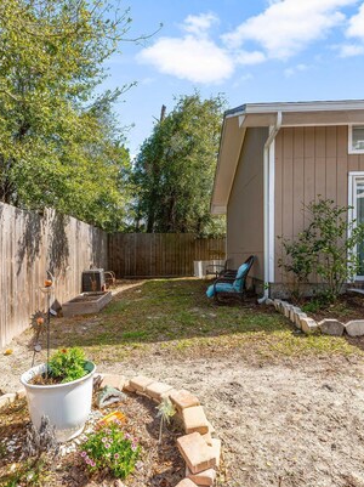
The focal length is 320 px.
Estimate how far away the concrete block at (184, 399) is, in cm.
209.6
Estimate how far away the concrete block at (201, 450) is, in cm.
161.9
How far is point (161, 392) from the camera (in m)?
2.316
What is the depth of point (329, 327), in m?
3.787
